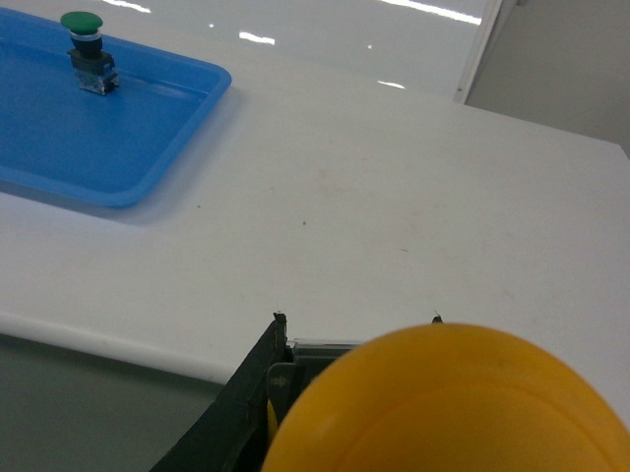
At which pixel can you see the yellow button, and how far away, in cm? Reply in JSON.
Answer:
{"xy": [444, 414], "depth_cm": 5.8}

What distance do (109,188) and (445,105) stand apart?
47.8 cm

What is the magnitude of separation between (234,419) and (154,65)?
0.523 meters

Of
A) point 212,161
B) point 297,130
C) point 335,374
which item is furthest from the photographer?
point 297,130

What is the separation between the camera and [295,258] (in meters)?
0.353

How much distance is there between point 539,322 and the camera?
1.180 ft

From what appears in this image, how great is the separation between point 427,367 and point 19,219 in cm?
37.1

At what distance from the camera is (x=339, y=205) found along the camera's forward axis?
0.409 m

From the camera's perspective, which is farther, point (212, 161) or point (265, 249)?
point (212, 161)

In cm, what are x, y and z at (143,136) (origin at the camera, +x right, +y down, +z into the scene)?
(-18.6, -11.4, 41.5)

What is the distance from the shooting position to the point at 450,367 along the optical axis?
0.064 meters

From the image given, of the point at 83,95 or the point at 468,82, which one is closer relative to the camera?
the point at 83,95

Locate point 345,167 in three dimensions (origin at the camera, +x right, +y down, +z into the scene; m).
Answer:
(0.029, -0.088, 0.454)

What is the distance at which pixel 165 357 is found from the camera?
0.276 meters

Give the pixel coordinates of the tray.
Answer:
(89, 147)

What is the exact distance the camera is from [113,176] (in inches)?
14.42

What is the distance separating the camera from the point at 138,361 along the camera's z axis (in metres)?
0.277

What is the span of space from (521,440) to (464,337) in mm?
18

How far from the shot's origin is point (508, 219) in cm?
45.0
